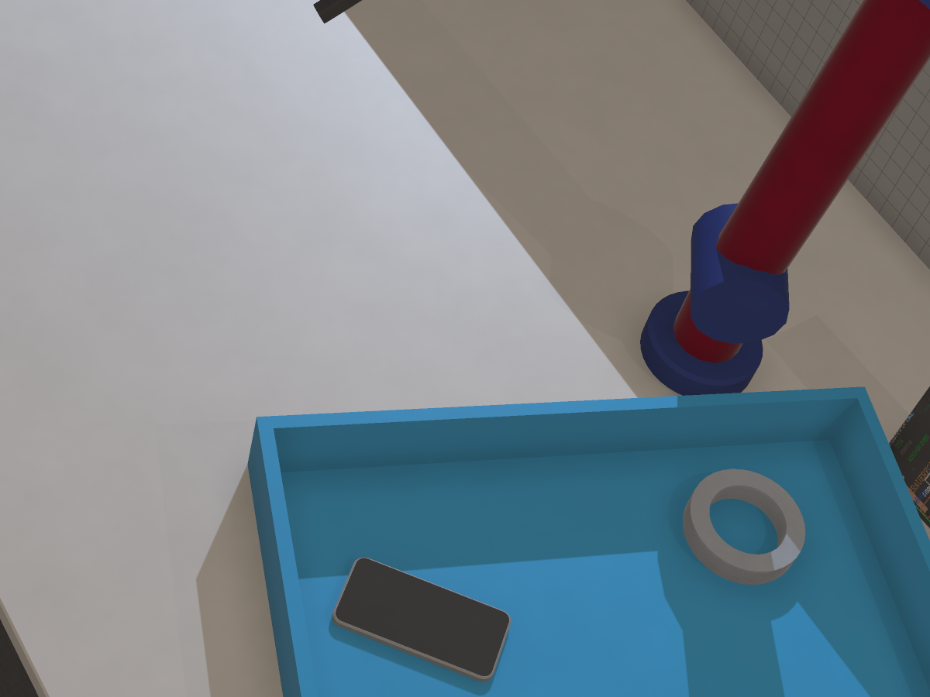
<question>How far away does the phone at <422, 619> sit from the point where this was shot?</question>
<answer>1.43 m.</answer>
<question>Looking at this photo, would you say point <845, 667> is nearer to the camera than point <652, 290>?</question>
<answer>Yes.</answer>
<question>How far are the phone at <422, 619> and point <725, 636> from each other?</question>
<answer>0.28 m.</answer>
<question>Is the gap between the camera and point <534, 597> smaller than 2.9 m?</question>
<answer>Yes.</answer>
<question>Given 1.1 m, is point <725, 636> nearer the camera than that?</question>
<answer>No.</answer>
